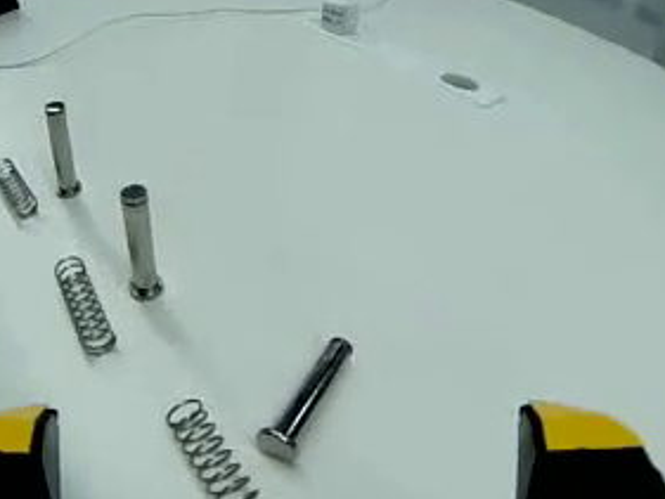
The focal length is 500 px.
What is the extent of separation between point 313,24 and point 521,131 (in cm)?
29.9

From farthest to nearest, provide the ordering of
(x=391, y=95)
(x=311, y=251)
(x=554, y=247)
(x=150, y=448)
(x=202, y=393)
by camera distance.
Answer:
1. (x=391, y=95)
2. (x=554, y=247)
3. (x=311, y=251)
4. (x=202, y=393)
5. (x=150, y=448)

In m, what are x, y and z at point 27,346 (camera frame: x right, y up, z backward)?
(-0.133, -0.048, -0.188)

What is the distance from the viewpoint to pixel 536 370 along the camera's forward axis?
22.3 centimetres

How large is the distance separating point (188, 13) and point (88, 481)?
566 mm

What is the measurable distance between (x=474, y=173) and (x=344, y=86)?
0.510 feet

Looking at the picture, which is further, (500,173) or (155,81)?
(155,81)

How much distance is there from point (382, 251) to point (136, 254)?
13.1cm

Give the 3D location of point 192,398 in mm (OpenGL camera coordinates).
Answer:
(-55, -61, -189)

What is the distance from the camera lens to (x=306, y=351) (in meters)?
0.216

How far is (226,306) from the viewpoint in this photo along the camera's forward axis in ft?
0.749

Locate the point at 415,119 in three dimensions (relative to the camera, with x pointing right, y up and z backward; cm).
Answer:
(7.0, 10.7, -40.2)

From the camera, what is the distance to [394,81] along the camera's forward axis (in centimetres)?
45.7

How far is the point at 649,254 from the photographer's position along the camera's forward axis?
304 mm

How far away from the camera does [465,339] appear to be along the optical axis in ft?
0.766

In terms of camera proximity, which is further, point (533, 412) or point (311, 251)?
point (311, 251)

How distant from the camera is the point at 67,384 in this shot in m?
0.180

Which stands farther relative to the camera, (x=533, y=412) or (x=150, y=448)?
(x=150, y=448)

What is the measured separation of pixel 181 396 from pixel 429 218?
182 millimetres

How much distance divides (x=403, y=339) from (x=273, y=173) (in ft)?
0.467

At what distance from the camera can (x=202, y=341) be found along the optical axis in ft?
0.692

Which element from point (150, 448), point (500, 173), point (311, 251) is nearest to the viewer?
point (150, 448)

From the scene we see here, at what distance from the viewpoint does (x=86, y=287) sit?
0.691 ft
